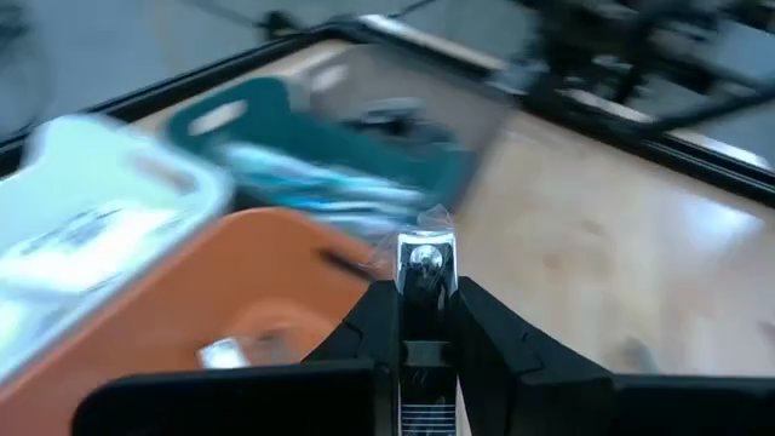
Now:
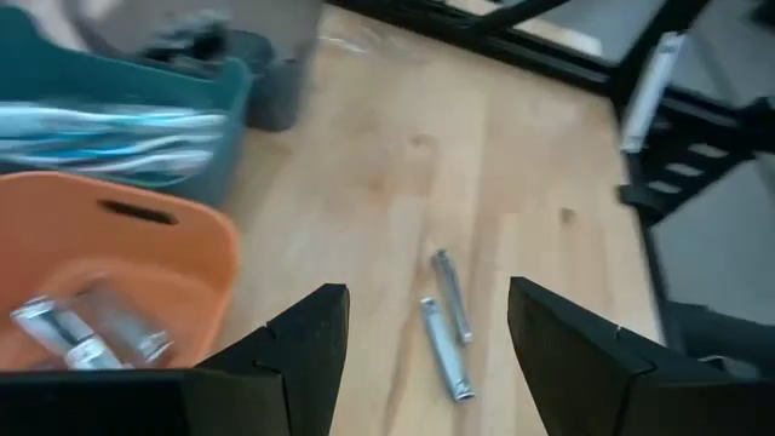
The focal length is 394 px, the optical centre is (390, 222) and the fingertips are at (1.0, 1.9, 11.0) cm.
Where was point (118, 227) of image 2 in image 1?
[317, 275]
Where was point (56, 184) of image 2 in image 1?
[285, 224]
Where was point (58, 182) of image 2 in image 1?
[288, 222]
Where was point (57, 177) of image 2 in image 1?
[288, 217]
